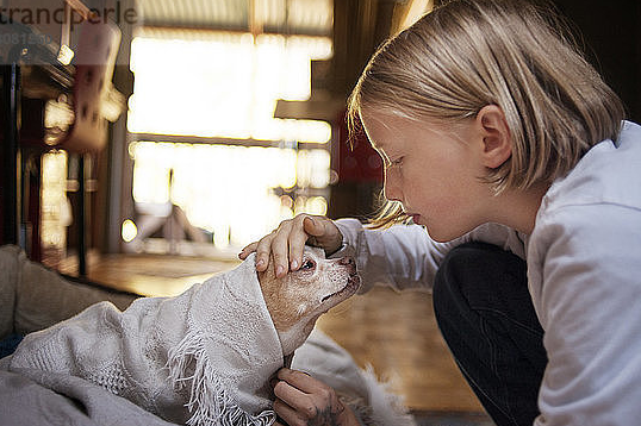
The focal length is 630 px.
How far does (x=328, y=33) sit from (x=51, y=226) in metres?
1.63

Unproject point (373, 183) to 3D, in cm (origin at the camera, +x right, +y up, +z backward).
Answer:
(16, 9, -197)

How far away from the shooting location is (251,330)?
694 millimetres

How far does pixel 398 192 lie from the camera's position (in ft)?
2.07

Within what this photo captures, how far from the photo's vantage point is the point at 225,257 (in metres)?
0.89

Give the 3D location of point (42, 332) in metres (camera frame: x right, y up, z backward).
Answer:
(-0.35, -0.15, -0.81)

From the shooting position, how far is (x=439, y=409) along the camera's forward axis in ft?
3.75

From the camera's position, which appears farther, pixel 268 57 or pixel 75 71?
pixel 268 57

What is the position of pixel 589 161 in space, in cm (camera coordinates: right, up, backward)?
(23, 4, -53)

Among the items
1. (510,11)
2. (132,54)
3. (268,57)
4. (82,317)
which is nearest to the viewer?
(510,11)

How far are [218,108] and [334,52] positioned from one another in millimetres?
1448

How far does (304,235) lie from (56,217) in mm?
1713

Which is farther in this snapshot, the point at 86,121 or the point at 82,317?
the point at 86,121

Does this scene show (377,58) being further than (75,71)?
No

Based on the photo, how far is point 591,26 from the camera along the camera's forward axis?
4.31 ft

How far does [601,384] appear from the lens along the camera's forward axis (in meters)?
0.45

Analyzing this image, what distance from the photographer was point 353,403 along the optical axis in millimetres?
872

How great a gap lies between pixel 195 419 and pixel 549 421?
0.38 metres

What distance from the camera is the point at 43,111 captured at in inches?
61.8

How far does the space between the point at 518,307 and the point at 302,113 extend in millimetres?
1336

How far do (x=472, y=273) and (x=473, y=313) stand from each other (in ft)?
0.17

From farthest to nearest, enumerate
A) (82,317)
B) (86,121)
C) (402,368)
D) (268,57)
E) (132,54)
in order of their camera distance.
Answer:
(268,57) → (86,121) → (402,368) → (132,54) → (82,317)

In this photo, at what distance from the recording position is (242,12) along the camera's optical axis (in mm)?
2051
